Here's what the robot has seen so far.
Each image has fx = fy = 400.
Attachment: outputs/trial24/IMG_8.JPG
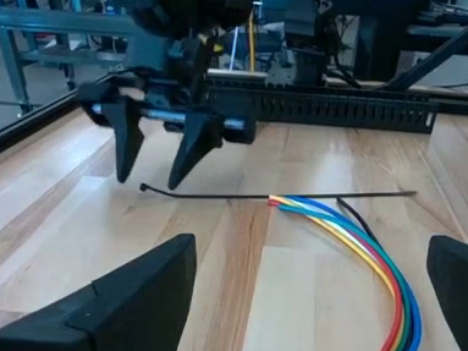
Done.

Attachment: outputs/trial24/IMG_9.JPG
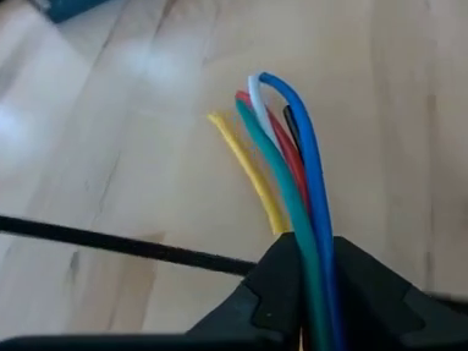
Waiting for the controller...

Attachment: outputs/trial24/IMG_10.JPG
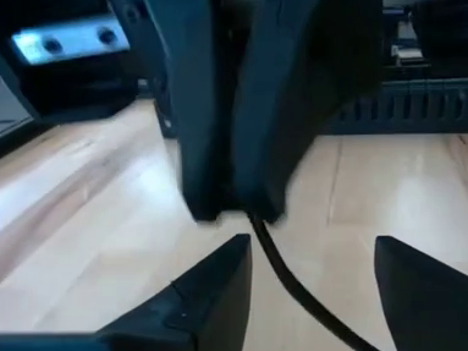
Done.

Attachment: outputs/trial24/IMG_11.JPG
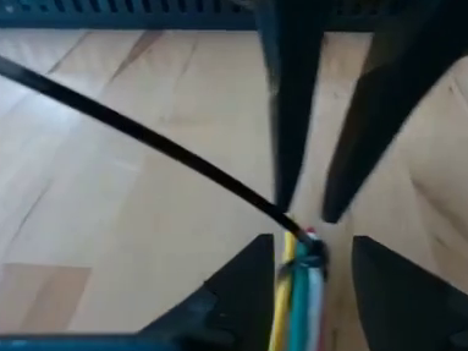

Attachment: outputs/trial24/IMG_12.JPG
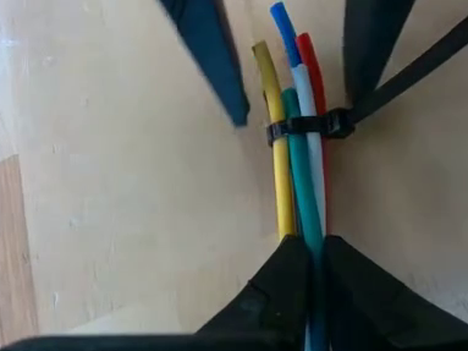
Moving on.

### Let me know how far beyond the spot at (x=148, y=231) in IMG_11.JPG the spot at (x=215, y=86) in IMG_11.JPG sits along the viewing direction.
Roughly 0.09 m.

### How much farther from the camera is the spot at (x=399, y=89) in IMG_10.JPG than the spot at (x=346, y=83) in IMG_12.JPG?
0.22 m.

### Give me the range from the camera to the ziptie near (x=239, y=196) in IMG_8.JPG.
Roughly 0.43 m.

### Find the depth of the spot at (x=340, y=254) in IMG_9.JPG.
Roughly 0.09 m.

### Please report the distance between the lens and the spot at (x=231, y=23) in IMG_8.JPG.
Roughly 0.42 m.

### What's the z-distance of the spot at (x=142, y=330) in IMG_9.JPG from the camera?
Roughly 0.14 m.

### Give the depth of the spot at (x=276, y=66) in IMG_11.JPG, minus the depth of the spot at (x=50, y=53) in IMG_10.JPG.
-0.03 m.

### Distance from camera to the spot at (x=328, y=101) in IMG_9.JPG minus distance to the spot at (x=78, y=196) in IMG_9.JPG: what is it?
Roughly -0.04 m.

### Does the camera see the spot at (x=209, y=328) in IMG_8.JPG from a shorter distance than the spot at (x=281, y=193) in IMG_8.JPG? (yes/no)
Yes.

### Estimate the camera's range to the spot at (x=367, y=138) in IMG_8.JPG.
Roughly 0.55 m.

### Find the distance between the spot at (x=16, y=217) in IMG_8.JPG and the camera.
Roughly 0.41 m.

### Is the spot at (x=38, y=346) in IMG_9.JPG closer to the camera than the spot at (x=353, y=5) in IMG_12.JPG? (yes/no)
Yes.

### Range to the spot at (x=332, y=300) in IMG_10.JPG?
Roughly 0.20 m.

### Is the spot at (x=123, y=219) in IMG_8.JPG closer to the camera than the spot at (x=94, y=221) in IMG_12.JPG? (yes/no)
No.

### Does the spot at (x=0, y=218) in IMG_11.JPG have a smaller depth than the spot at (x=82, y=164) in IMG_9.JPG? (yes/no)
Yes.

